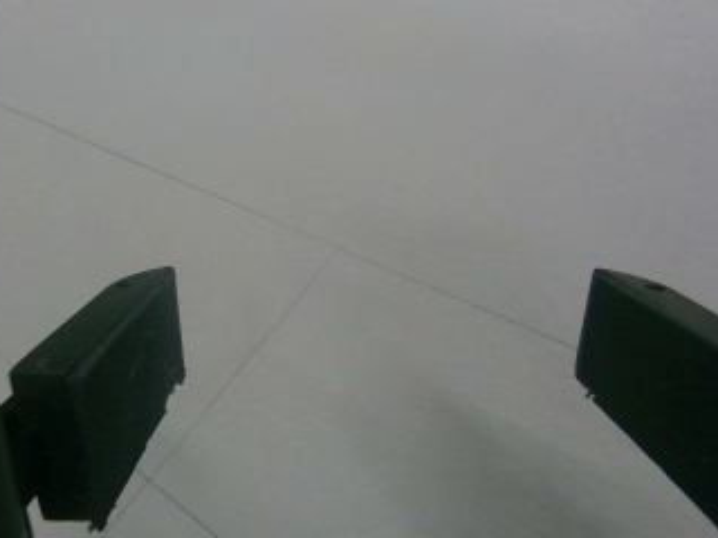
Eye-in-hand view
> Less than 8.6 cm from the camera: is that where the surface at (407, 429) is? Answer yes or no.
no
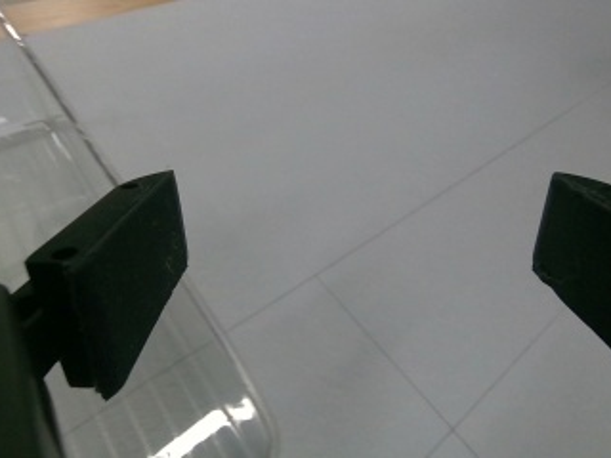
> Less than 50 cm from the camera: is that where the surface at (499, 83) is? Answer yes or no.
yes
